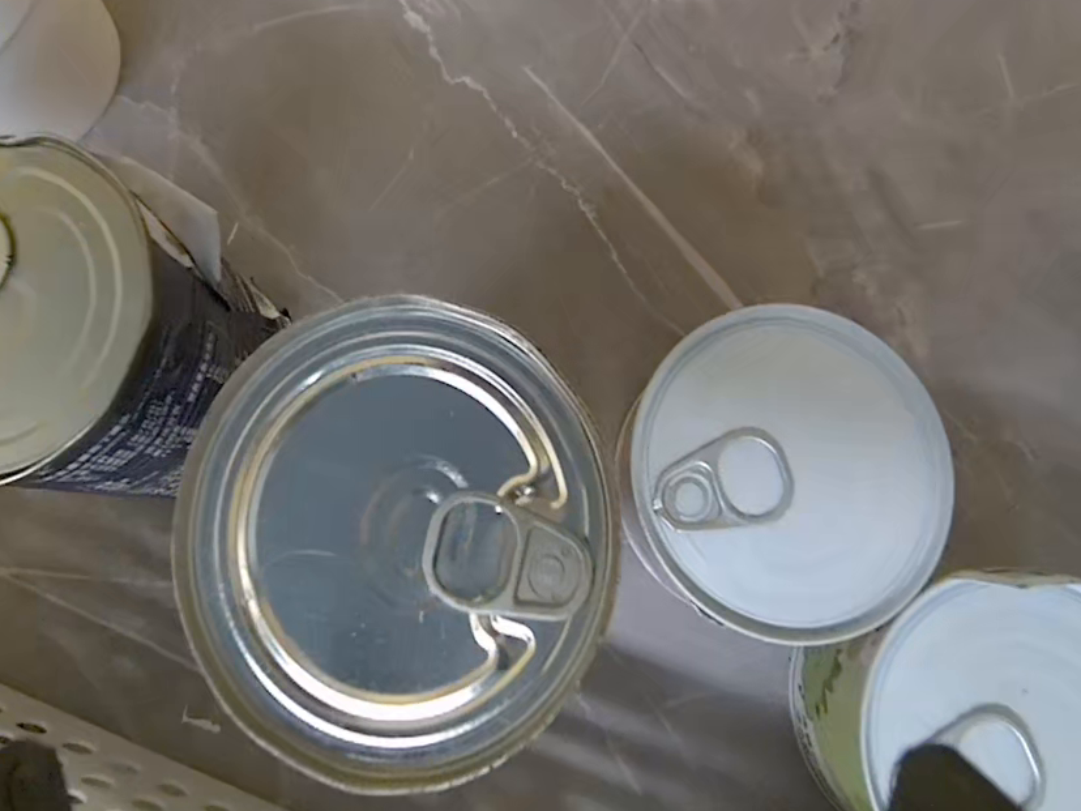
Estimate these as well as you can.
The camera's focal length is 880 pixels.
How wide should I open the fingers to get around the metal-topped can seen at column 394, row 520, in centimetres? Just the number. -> 8.6
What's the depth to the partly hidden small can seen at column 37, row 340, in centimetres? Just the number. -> 19.0
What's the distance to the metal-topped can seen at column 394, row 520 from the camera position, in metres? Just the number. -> 0.174
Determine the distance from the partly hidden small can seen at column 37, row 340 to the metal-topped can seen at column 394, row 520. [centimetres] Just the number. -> 8.7
